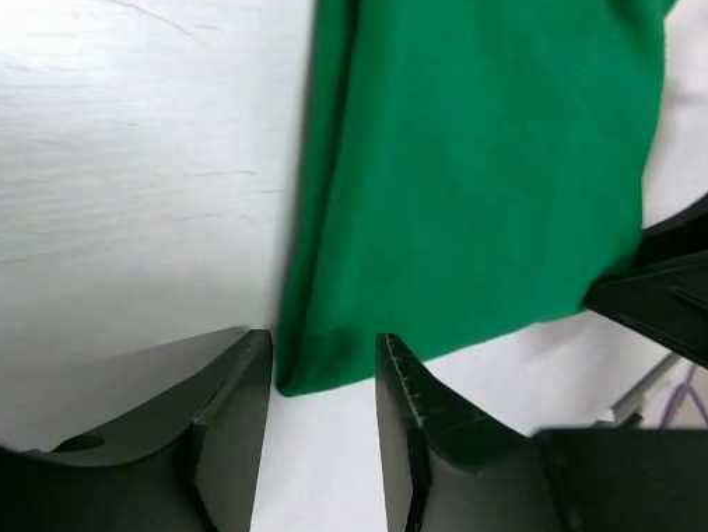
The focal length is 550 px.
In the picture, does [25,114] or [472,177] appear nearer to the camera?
[25,114]

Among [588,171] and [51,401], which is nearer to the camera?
[51,401]

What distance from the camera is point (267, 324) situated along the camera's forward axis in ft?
0.498

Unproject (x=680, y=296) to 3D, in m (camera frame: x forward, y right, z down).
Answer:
(0.257, 0.152, 0.014)

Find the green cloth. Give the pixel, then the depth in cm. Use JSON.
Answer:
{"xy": [463, 150], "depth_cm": 17.9}

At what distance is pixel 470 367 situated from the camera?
0.255m

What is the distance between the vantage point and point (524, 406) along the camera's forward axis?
12.93 inches

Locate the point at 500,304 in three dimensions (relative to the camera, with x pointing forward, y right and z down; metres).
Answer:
(0.224, 0.059, 0.016)

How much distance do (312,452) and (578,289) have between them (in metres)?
0.151

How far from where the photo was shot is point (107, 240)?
4.36 inches

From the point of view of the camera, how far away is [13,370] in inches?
4.15

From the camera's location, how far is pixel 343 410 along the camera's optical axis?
192mm

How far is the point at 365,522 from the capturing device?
0.769 ft

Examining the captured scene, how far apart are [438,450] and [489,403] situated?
23.0 centimetres

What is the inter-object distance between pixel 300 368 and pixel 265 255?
3.8 centimetres

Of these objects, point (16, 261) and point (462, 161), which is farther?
point (462, 161)

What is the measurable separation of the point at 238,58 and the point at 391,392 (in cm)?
7.7

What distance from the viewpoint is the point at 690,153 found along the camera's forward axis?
15.51 inches
